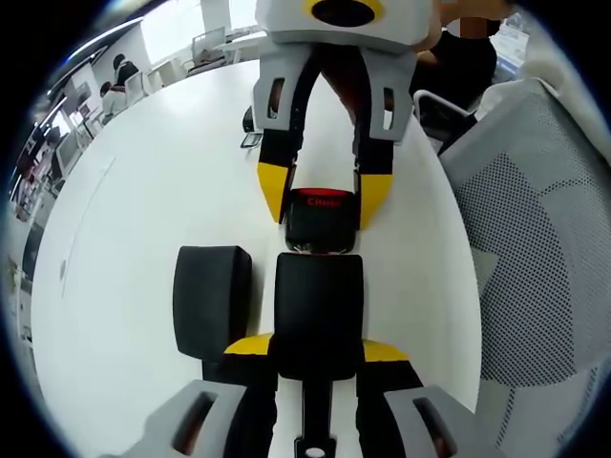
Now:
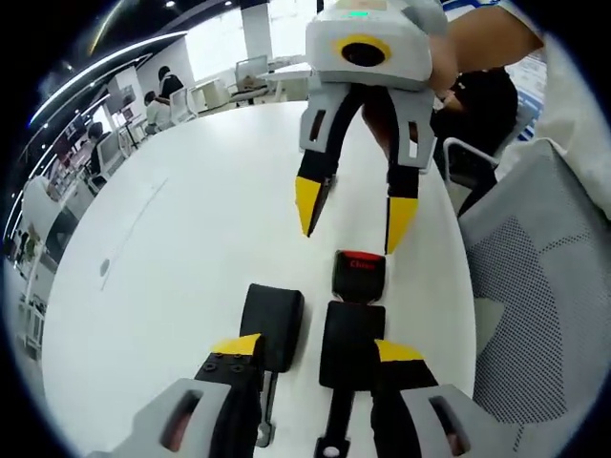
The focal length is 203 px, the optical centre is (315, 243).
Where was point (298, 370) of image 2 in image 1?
hidden
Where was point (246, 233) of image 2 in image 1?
[187, 191]
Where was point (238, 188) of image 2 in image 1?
[181, 147]
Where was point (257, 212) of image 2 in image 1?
[199, 166]
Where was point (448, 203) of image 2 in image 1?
[425, 141]
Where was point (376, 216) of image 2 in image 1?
[340, 152]
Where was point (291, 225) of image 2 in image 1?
[237, 173]
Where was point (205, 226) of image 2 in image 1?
[146, 194]
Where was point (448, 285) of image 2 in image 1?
[438, 229]
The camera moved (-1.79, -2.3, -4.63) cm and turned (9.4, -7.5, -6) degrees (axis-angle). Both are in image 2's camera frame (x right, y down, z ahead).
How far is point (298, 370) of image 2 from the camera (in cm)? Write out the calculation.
Match in image 1: hidden, so can't triangulate
Estimated depth ≈ 15.6 cm
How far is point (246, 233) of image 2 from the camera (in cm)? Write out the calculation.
Match in image 1: (187, 191)
Lens distortion: too large to triangulate
Estimated depth ≈ 24.5 cm
